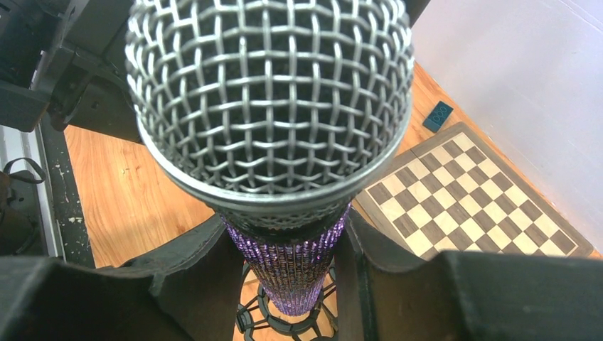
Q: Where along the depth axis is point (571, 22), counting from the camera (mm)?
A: 429 mm
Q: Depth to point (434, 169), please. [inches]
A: 20.4 in
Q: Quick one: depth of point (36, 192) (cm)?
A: 44.1 cm
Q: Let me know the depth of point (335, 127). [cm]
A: 5.6 cm
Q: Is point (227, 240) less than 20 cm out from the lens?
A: yes
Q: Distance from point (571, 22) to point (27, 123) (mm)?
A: 632 mm
